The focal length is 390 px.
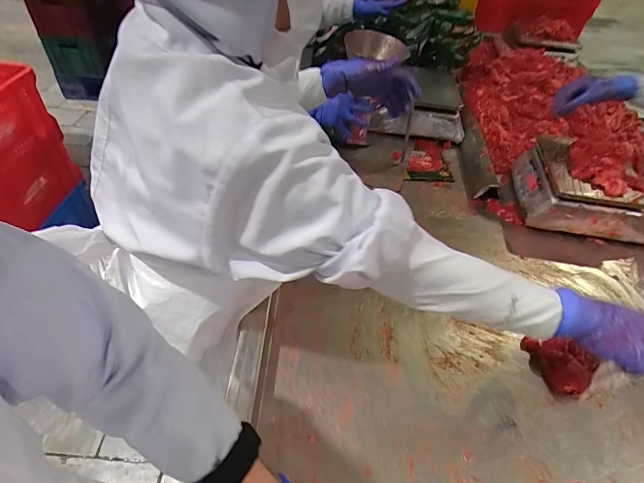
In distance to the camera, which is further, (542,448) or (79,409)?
(542,448)

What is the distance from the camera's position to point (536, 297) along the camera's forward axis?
457 mm

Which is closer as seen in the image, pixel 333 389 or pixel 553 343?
pixel 333 389

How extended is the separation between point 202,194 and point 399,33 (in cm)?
96.1

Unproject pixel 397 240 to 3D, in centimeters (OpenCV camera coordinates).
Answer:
(7.7, -0.1, 39.4)

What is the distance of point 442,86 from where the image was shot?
1165mm

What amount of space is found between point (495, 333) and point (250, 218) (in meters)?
0.500

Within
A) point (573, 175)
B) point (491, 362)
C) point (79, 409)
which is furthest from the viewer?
point (573, 175)

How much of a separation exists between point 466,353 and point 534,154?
1.754 feet

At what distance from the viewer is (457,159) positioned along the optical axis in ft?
3.294

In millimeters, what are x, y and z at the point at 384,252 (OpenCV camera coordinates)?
(63, 11, 389)

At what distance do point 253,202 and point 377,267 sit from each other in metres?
0.140

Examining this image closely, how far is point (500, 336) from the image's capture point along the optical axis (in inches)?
26.41

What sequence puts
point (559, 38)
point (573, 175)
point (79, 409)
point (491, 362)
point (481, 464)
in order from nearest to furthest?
1. point (79, 409)
2. point (481, 464)
3. point (491, 362)
4. point (573, 175)
5. point (559, 38)

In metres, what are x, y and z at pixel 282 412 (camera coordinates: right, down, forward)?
(-0.053, 0.233, 0.536)

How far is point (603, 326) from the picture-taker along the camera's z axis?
1.583 ft

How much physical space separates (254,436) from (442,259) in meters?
0.273

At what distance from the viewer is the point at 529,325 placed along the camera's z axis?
0.456 meters

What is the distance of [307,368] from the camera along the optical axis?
0.580 m

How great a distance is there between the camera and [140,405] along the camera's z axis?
34.4cm

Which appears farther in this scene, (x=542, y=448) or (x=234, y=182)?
(x=542, y=448)

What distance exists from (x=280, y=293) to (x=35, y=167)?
1.400m

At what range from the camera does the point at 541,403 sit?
0.596 meters
